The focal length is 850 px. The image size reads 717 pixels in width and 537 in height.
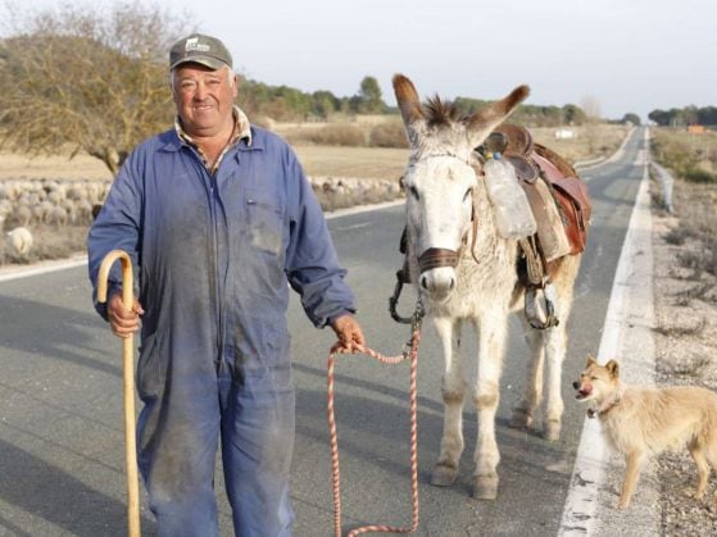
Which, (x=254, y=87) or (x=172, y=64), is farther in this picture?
(x=254, y=87)

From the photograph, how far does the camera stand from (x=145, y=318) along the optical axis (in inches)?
138

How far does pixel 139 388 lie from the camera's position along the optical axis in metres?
3.52

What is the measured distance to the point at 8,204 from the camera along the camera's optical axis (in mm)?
18951

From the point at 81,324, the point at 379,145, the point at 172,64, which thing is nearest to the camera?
the point at 172,64

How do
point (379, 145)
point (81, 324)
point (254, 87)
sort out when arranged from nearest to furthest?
point (81, 324) → point (254, 87) → point (379, 145)

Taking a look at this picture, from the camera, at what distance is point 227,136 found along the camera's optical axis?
3471 mm

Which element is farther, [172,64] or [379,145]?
[379,145]

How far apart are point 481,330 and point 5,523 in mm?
2844

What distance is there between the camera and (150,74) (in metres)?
24.5

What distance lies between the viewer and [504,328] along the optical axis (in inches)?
199

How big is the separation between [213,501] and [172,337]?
0.79m

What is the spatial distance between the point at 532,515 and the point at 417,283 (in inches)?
57.6

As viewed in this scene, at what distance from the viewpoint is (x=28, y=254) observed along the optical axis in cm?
1392

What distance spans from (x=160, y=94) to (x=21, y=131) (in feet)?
13.3

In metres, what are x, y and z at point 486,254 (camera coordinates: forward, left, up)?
(4.91, -0.75, 0.08)

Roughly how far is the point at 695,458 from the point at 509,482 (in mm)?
1093

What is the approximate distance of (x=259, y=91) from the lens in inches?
1412

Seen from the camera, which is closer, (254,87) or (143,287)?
(143,287)

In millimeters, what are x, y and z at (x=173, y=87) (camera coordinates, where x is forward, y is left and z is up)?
(3451, 750, 735)

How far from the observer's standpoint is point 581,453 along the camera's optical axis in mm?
5627

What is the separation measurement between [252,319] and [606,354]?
5.36m

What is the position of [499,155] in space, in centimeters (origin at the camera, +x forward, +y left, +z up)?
(527, -88, 70)
